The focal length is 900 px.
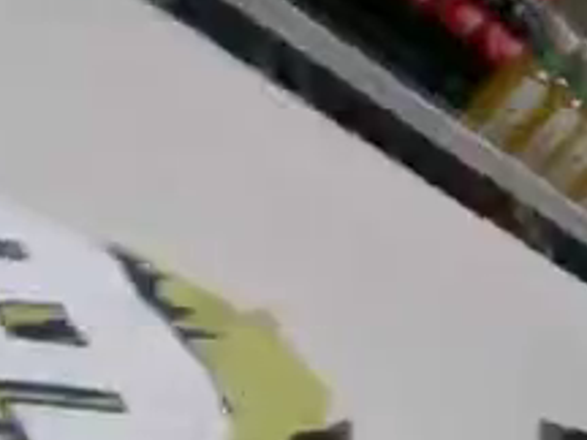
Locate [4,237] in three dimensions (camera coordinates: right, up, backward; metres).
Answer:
(-0.093, -0.006, -0.306)

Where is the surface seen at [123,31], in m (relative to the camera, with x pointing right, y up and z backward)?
(-0.092, 0.105, -0.514)

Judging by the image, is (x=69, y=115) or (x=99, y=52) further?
(x=99, y=52)

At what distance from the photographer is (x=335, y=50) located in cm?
113.4

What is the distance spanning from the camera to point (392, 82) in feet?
3.833

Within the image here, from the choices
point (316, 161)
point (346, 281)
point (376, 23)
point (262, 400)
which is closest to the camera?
point (262, 400)

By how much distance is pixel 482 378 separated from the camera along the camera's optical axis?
47.4 centimetres

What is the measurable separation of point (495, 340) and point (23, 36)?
307 mm

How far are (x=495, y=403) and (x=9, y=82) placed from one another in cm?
27.9

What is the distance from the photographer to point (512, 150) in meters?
1.286

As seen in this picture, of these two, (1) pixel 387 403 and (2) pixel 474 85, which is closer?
(1) pixel 387 403

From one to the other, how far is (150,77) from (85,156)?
4.70 inches

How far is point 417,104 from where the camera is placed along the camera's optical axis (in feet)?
3.910

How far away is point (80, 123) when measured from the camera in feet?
1.308

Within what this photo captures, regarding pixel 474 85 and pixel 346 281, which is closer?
pixel 346 281

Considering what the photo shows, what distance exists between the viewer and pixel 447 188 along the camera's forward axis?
147.7 cm

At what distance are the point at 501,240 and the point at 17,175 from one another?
45.7 cm

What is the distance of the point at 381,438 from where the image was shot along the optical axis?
0.359 metres

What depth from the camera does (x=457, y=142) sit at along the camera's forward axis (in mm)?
1234

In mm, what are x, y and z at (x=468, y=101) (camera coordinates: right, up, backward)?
(251, 168, -1258)

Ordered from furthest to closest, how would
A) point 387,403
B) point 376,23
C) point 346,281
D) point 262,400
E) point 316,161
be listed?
1. point 376,23
2. point 316,161
3. point 346,281
4. point 387,403
5. point 262,400

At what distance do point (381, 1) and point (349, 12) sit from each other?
1.74 inches

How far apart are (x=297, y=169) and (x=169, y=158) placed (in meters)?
0.114
